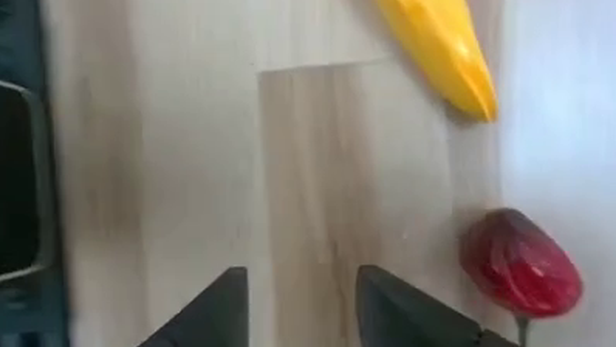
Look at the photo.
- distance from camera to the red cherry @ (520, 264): 4.3 inches
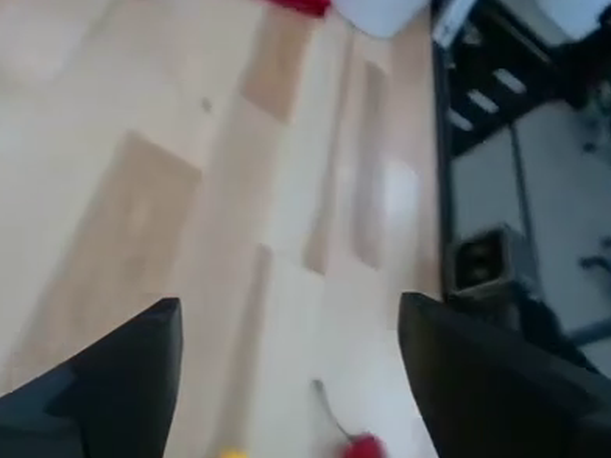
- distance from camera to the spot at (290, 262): 11.3 inches
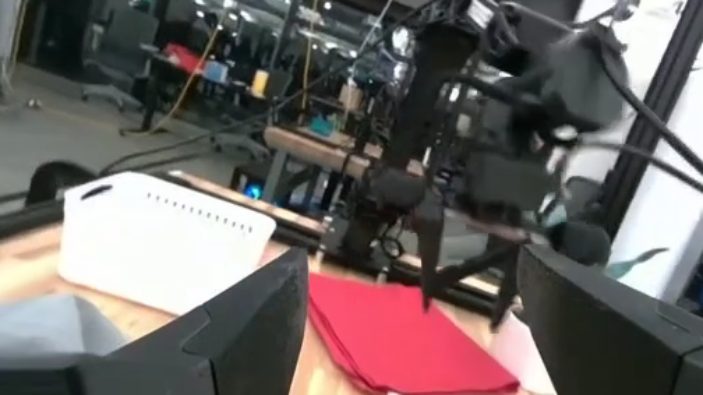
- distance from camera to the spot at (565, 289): 3.3 inches
